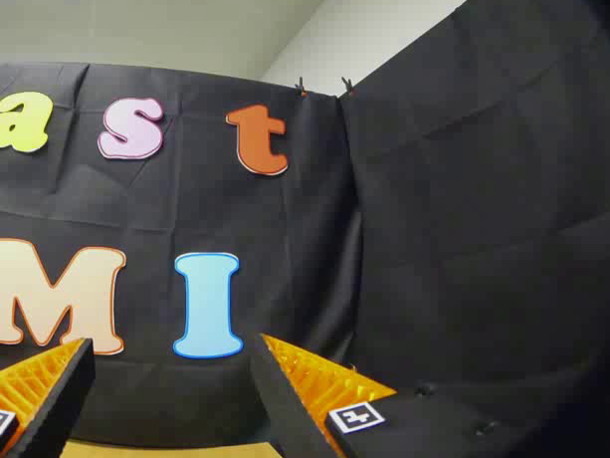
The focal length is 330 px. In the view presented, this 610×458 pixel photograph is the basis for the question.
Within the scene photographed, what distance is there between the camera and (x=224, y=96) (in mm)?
965

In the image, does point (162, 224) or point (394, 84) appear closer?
point (162, 224)

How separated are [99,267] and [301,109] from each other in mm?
913

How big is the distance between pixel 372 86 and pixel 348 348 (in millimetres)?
1015

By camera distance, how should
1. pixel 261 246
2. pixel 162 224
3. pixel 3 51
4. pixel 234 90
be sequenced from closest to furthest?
pixel 162 224
pixel 261 246
pixel 234 90
pixel 3 51

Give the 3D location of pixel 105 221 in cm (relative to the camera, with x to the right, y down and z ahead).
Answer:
(-48.4, -1.3, 66.9)

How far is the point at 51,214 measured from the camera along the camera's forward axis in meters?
0.587

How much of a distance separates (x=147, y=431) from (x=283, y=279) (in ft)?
1.893

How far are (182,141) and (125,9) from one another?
1583 millimetres

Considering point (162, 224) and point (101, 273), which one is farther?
point (162, 224)

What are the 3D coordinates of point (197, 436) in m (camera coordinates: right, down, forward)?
(-0.193, 0.605, 0.620)

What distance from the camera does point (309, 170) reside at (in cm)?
102.4

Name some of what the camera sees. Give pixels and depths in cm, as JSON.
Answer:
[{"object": "black cloth wall", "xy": [434, 248], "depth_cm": 84.7}]

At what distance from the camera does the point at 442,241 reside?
833 mm

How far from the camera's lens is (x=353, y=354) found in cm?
95.8

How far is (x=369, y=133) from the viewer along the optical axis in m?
1.084

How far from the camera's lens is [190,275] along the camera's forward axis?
74.3cm

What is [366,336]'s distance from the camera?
0.946 m
